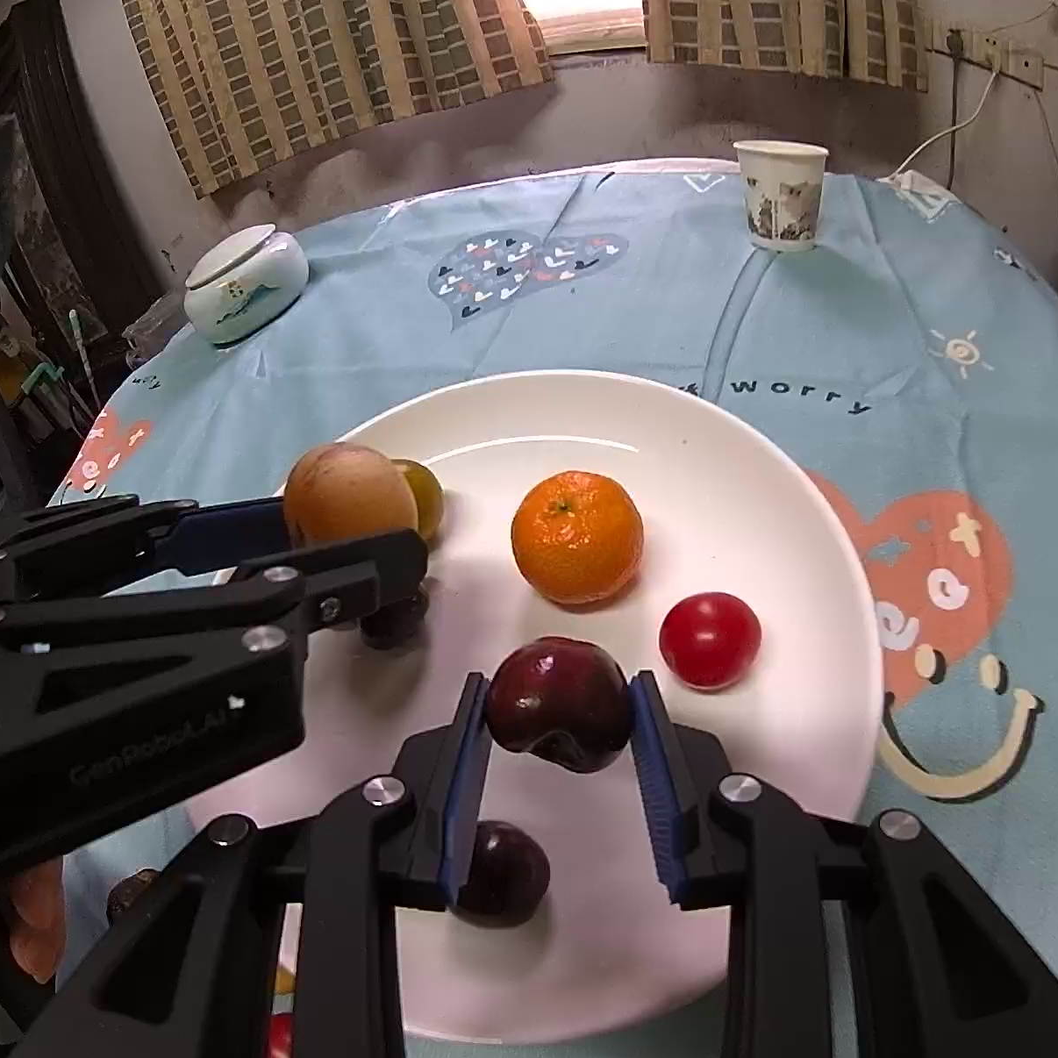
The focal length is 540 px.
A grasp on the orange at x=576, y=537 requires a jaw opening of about 45 mm.
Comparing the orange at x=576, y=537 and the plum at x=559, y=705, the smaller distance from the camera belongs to the plum.
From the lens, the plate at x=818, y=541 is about 168 mm away.
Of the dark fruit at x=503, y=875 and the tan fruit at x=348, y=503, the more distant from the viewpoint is the tan fruit.
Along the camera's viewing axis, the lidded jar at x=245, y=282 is 390 mm out.
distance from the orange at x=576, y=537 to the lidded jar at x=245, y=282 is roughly 444 mm
